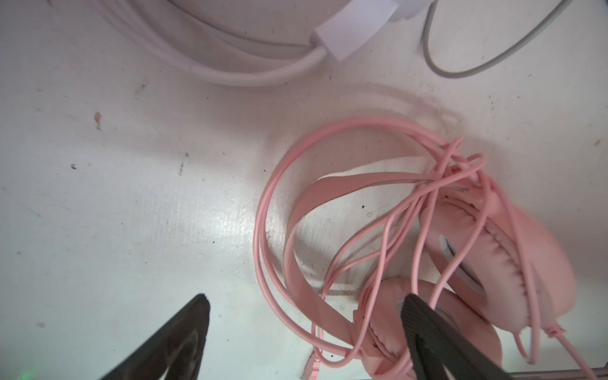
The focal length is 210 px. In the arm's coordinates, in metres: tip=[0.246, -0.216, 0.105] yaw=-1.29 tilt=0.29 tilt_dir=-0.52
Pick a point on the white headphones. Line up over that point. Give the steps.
White headphones: pixel (356, 30)
Where the gripper would land: (279, 218)
Offset right in the picture: about 0.035 m
Offset up in the picture: about 0.116 m
Picture right, in the arm's axes = (cos(yaw), sin(yaw)) = (cos(-1.29), sin(-1.29)) = (0.277, -0.961)
Picture up, in the arm's axes = (-sin(yaw), cos(yaw)) = (0.961, 0.277)
Move = offset right * picture right + offset up * picture up = 0.035 * (0.277, -0.961) + 0.116 * (0.961, 0.277) = (0.121, -0.002) m
Goal = tip + move = (0.246, -0.216) + (0.121, -0.002) = (0.367, -0.218) m
Distance to move = sqrt(0.121^2 + (-0.002)^2) = 0.121 m
Lined up before the move (within 0.02 m)? 0.121 >= 0.02, so no
